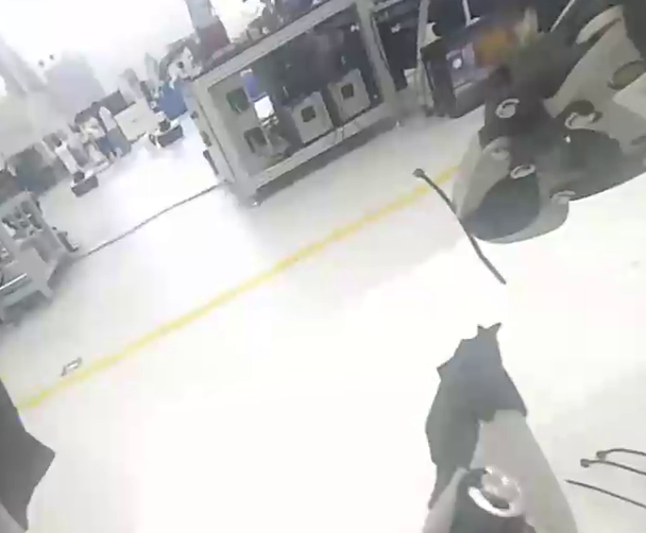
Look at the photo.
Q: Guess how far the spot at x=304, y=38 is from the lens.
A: roughly 3020 mm
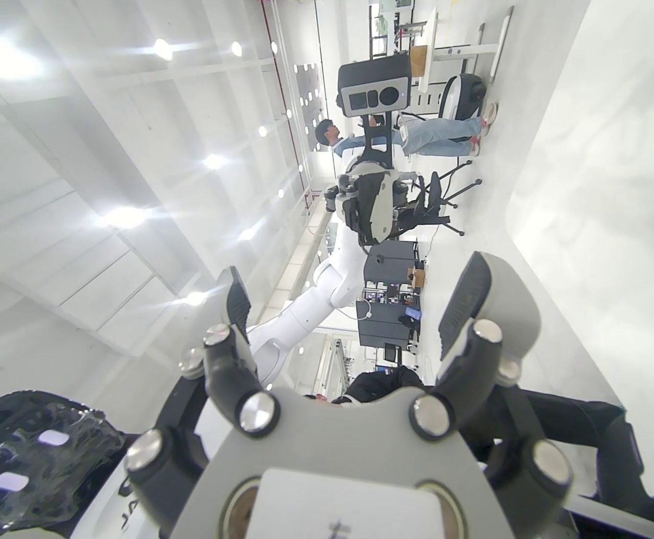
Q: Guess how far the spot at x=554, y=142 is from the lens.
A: roughly 314 mm
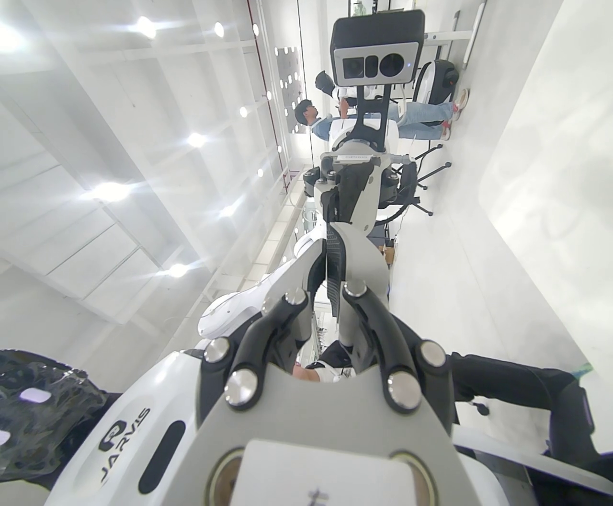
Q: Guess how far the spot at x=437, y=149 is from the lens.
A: roughly 2552 mm
